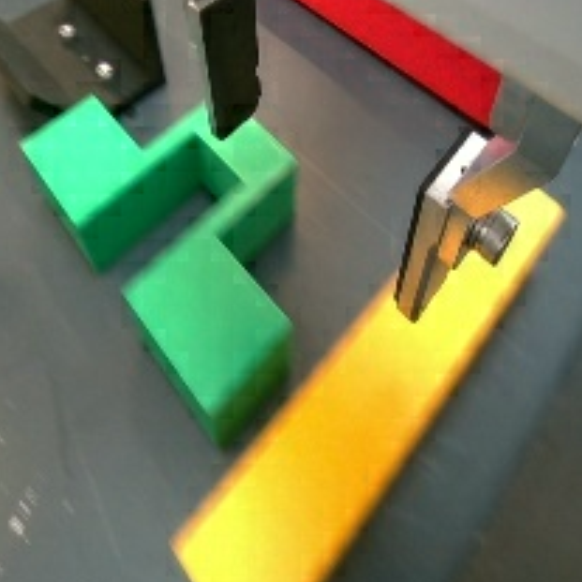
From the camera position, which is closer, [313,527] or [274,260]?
[313,527]

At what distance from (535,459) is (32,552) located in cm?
20.6

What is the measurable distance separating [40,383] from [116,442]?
0.150 ft

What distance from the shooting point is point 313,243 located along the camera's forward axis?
0.243 metres

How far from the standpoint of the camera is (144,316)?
18.7cm

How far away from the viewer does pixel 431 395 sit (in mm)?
166

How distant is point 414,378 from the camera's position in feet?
0.554

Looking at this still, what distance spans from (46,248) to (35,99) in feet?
0.208

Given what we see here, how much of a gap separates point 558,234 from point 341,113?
141 mm

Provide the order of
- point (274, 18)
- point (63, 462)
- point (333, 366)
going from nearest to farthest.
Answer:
point (333, 366), point (63, 462), point (274, 18)

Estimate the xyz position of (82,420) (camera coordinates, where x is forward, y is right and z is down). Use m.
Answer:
(0.199, -0.094, 0.044)

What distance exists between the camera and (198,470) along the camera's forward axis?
19.0 cm

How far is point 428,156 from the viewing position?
27.2 cm

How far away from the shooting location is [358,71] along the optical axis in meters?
0.308

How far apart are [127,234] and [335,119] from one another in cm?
14.2

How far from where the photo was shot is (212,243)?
20.4 cm

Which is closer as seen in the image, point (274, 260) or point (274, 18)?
point (274, 260)

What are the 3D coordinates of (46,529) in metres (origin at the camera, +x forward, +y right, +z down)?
(0.179, -0.100, 0.073)

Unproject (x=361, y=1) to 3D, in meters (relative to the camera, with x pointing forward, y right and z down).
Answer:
(0.303, 0.049, -0.152)

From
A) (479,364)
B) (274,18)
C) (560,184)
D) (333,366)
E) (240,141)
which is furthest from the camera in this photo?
(274,18)

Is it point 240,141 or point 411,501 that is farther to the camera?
point 240,141

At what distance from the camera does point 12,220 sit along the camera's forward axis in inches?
9.81

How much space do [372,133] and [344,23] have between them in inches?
3.30
